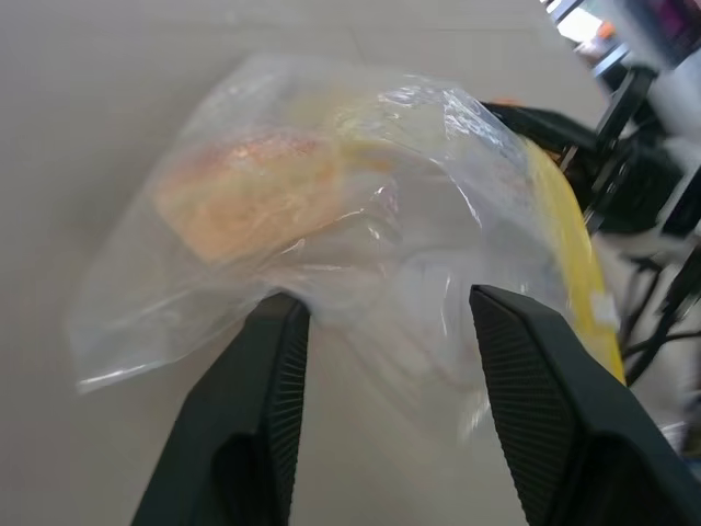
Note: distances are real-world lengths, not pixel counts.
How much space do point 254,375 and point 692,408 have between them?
0.352 m

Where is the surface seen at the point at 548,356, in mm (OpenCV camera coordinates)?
(31, 15, 67)

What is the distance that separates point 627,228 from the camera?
0.727 ft

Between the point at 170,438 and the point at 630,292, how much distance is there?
1.103 feet

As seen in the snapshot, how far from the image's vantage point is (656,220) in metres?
0.215

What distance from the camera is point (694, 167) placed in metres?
0.212

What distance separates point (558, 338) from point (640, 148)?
7.31 inches

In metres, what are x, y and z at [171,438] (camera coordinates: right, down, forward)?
(-0.025, 0.025, 0.061)

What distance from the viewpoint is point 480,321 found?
0.315ft

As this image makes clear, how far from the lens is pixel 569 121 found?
0.212 metres

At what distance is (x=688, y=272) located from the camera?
249 mm

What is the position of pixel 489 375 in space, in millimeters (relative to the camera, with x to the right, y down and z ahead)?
(29, 23, 90)

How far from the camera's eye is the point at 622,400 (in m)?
0.062

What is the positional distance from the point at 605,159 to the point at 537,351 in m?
0.185

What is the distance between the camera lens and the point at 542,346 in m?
0.069

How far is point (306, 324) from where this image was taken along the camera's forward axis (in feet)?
0.303
